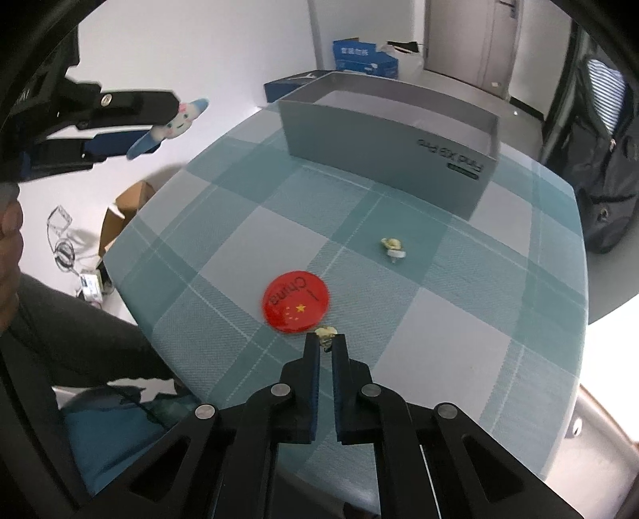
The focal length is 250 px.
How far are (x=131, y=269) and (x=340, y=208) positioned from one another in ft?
0.66

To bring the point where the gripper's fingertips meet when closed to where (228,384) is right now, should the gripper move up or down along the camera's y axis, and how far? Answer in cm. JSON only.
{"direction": "down", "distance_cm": 3.0}

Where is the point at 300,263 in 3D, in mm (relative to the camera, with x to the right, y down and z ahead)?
(-18, -9, 168)

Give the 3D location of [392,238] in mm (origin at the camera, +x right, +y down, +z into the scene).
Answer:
(48, -28, 171)

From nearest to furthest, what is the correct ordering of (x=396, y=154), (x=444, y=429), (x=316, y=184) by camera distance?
(x=444, y=429) → (x=396, y=154) → (x=316, y=184)

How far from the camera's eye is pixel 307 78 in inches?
32.21

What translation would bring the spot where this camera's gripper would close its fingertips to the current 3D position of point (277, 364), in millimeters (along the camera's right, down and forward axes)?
(-30, 15, 8)

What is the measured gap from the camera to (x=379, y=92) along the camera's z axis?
20.2 cm

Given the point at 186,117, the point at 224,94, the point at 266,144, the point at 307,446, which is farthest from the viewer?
the point at 224,94

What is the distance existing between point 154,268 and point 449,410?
22.8 cm

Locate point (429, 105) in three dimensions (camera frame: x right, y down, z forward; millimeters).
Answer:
(103, -171, 187)

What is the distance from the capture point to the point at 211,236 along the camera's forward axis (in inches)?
7.37

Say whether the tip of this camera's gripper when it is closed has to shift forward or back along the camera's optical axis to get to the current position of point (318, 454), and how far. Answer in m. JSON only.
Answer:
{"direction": "back", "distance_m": 0.019}

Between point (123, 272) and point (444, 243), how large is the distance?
11.31 inches

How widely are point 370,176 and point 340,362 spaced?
0.16 metres

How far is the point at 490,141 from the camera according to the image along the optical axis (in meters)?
0.17

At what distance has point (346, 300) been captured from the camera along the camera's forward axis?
0.15m

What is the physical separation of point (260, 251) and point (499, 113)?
1.98 m

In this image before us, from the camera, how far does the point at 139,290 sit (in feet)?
0.56

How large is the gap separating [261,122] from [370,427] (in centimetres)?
33.9

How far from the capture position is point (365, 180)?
0.658ft

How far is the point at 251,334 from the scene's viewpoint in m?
0.15

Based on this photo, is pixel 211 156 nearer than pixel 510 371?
No

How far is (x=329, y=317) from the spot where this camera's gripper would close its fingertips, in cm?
2.2

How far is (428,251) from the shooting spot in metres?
0.16

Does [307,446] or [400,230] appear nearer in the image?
[307,446]
